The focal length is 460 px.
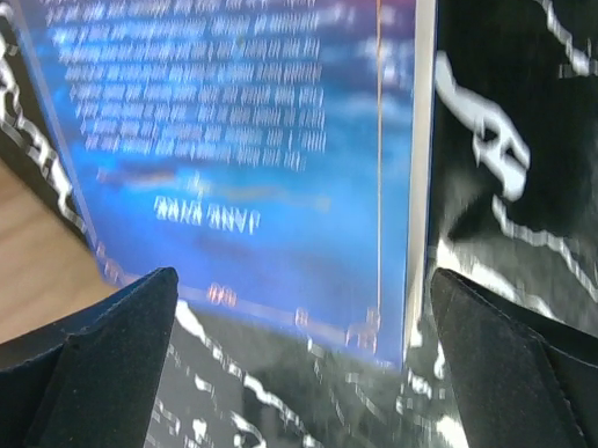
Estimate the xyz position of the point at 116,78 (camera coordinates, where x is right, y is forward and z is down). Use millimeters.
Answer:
(-61, 153, -49)

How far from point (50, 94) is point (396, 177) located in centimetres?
13.4

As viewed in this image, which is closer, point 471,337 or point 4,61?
point 471,337

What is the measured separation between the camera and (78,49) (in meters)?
0.15

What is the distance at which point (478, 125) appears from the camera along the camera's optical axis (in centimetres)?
13.7

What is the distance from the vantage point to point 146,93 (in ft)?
0.49

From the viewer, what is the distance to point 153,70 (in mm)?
144

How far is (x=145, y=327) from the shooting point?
122mm

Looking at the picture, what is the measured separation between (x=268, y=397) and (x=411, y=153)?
17.9 centimetres

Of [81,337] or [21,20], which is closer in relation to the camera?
[81,337]

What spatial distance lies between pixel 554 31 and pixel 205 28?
0.10 m

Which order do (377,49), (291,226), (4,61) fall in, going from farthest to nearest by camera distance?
(4,61), (291,226), (377,49)

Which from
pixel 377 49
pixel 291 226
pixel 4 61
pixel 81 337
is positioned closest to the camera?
pixel 81 337

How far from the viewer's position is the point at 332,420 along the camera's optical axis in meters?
0.23

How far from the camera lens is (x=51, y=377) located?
0.08 m

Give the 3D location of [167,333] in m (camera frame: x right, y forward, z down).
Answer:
(-0.041, 0.141, 0.034)

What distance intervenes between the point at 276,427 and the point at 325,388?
55 millimetres

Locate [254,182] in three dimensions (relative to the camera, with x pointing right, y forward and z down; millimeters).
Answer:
(-14, 147, -13)

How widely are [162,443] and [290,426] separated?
13.2cm

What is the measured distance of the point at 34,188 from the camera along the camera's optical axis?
0.812 ft

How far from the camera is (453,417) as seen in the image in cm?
19.8

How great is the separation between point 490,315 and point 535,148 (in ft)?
0.20

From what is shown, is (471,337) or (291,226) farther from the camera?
(291,226)
